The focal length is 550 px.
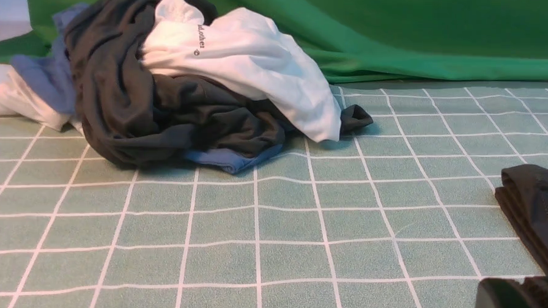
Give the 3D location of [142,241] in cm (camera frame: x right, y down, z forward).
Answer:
(-8.8, 5.8, 37.3)

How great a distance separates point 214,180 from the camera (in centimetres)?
43.8

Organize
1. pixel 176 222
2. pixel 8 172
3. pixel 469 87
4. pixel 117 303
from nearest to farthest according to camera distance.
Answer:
pixel 117 303, pixel 176 222, pixel 8 172, pixel 469 87

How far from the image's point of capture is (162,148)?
0.43m

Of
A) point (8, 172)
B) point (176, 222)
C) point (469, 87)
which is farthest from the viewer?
point (469, 87)

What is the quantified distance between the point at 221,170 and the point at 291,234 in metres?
0.10

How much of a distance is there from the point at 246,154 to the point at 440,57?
291 mm

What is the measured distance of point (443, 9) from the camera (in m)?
0.60

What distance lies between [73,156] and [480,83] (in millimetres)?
431

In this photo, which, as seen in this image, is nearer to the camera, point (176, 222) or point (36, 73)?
point (176, 222)

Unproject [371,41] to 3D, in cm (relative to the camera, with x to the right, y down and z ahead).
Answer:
(10.9, -12.6, 61.9)

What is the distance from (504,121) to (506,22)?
0.434ft

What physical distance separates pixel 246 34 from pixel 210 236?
0.587 ft

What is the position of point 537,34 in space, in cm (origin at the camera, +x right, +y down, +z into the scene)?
(29.2, -13.2, 60.3)

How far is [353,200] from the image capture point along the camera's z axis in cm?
41.7

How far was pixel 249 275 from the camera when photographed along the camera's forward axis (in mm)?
345

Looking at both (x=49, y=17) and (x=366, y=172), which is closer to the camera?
(x=366, y=172)

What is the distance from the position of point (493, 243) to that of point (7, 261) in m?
0.32

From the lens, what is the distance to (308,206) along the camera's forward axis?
0.41 m

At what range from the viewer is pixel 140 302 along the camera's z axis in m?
0.33

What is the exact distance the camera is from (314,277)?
34.4 cm

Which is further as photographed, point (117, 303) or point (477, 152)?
point (477, 152)

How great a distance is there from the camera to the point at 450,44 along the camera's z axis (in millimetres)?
616
